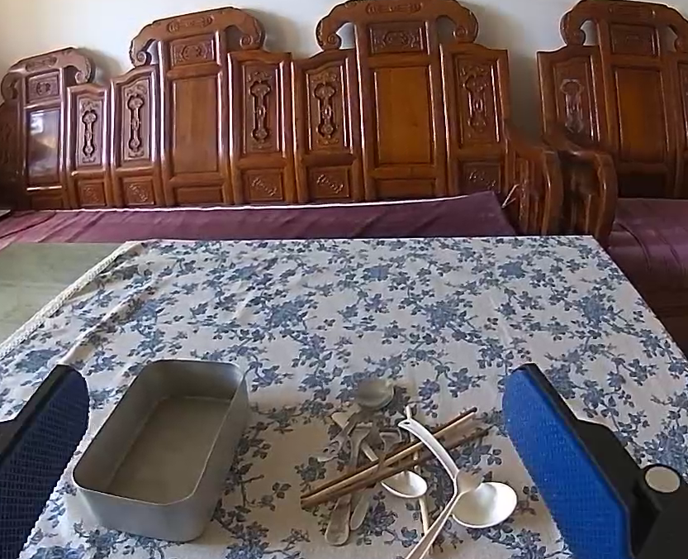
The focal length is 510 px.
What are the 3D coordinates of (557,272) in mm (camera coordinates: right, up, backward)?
(365, 6, -815)

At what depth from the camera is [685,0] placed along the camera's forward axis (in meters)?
1.29

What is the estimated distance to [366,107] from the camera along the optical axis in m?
1.56

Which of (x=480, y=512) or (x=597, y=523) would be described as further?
(x=480, y=512)

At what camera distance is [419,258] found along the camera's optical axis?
2.969 ft

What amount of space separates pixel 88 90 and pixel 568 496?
205.3 cm

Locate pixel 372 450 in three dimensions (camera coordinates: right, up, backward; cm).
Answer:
(3.1, -16.9, -48.6)

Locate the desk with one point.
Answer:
[464,299]

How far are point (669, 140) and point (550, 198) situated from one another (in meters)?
0.82

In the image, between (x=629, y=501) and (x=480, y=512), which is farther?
(x=480, y=512)

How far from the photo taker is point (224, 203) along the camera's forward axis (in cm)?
169.7

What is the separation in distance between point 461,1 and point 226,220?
1.04 metres

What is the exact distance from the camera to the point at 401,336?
681 mm

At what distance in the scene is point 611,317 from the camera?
66.9cm

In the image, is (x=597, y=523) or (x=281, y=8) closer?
(x=597, y=523)

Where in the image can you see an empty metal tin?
[163,453]

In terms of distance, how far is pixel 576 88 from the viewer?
1.44m

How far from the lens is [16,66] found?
1.70 meters

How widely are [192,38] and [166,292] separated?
3.799 feet
